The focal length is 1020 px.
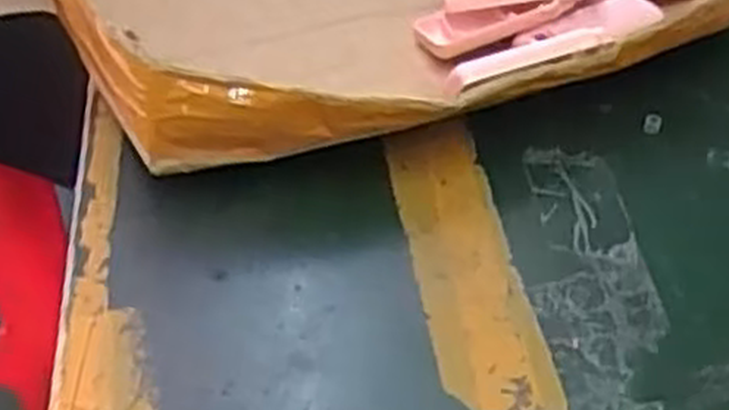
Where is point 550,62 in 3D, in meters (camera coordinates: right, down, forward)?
(0.098, -0.076, 0.533)

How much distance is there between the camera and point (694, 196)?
52.8 cm

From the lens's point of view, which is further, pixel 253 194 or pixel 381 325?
pixel 253 194

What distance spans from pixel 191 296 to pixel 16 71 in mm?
555

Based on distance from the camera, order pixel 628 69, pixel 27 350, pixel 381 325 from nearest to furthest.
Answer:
pixel 381 325 < pixel 628 69 < pixel 27 350

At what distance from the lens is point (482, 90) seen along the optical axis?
0.523 m

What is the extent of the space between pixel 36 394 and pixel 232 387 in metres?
0.929

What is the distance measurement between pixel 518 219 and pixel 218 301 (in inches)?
6.06

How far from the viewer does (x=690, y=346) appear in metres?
0.450

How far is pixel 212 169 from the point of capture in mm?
520

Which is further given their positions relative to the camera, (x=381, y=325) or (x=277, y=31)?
(x=277, y=31)

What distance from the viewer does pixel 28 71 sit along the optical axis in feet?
3.130

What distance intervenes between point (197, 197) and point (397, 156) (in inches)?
4.13

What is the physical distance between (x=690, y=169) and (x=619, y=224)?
0.219 ft

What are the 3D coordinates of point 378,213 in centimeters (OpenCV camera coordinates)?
(0.8, 0.4, 52.1)

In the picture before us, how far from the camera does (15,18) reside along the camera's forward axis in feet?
3.079

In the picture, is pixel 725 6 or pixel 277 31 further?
pixel 277 31

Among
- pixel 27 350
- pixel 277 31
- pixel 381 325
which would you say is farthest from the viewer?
pixel 27 350

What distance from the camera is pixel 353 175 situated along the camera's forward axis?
54.3 centimetres

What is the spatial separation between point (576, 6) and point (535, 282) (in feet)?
0.701

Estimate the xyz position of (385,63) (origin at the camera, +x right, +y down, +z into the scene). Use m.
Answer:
(0.013, -0.084, 0.613)

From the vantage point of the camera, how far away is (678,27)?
0.569m

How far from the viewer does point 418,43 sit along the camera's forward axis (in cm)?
61.5
